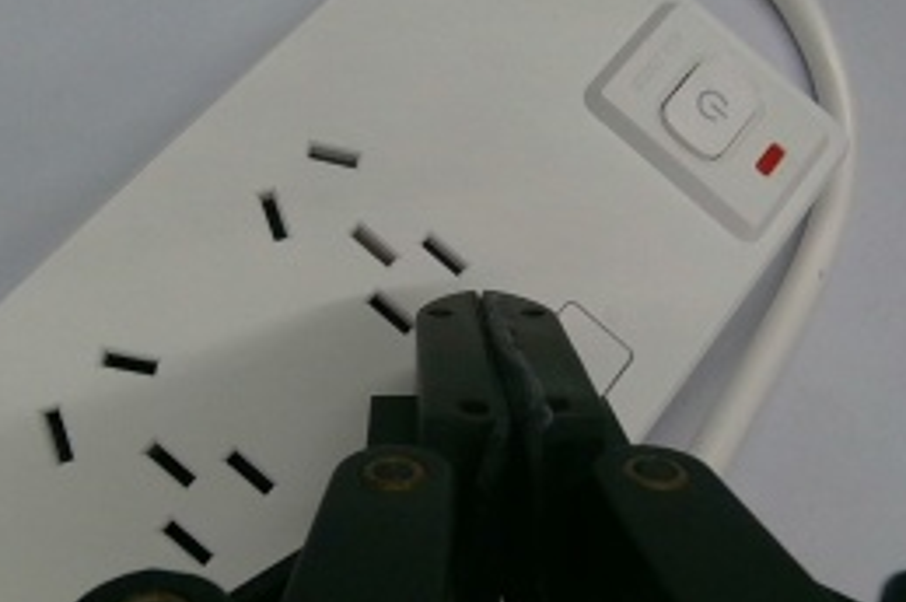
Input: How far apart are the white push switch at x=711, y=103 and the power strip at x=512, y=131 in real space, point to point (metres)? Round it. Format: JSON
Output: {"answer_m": 0.03}
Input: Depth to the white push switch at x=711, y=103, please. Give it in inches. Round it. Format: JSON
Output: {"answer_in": 5}
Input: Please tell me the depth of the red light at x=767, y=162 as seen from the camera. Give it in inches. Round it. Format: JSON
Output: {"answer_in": 5}
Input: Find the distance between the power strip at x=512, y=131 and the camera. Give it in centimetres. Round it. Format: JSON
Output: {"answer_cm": 12}
